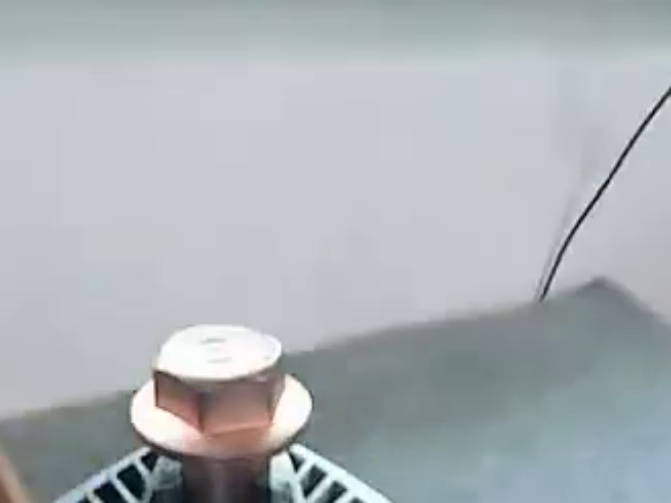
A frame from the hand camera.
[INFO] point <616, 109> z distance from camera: 69.0 centimetres
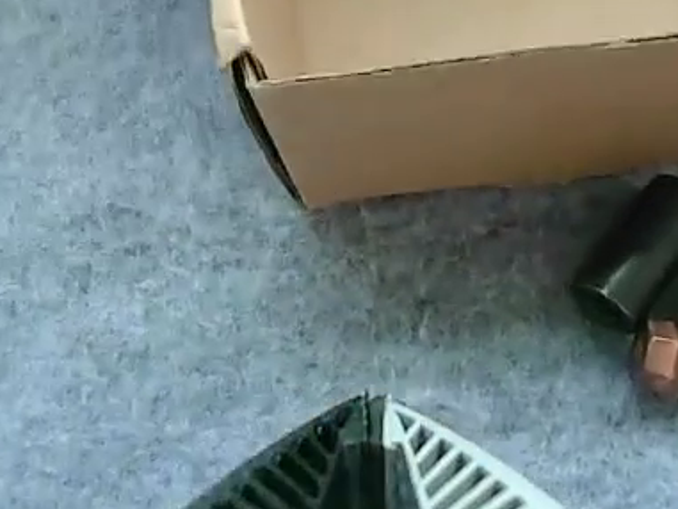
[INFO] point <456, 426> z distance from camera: 17.7 centimetres
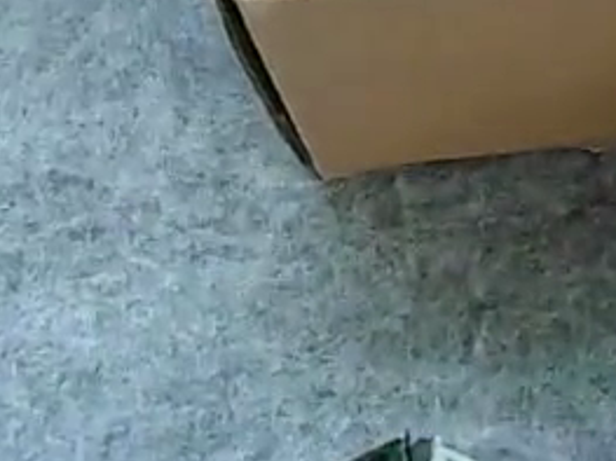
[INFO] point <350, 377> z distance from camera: 17.8 centimetres
